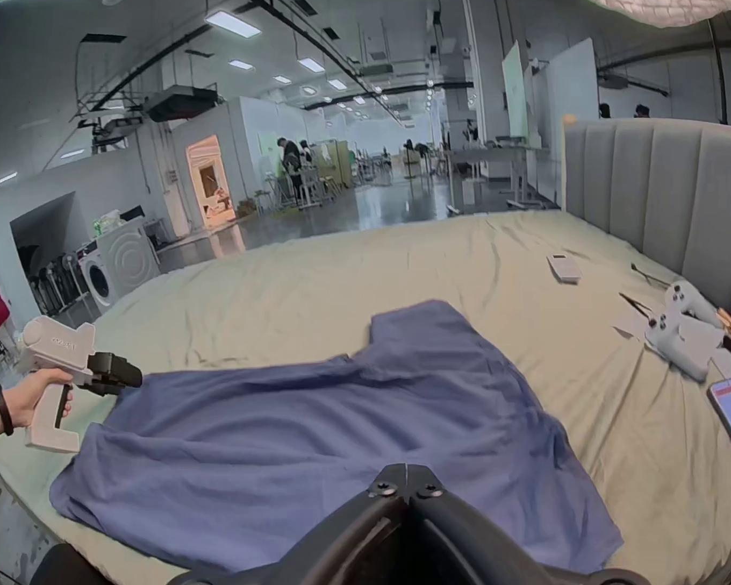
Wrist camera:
In this picture, how far from the camera is pixel x=604, y=490? roughly 0.162 metres
Can you tell how far pixel x=643, y=162 is from the camera? roughly 0.481 metres
For this image, is the camera closer to pixel x=294, y=249 or not, when compared with pixel x=595, y=193? Reply YES or NO. NO
What's the distance between pixel x=604, y=490 and pixel x=453, y=285? roughly 0.440 metres
Estimate the distance between the camera and pixel x=453, y=285. roughly 0.564 metres
Work out which of pixel x=289, y=564 and pixel x=428, y=232 is closer to the camera. pixel x=289, y=564
What is the Euclidean distance between pixel x=595, y=193 and pixel x=643, y=162? roughly 0.257 metres
how far away is pixel x=289, y=564 from pixel x=428, y=232 roughly 0.951 metres
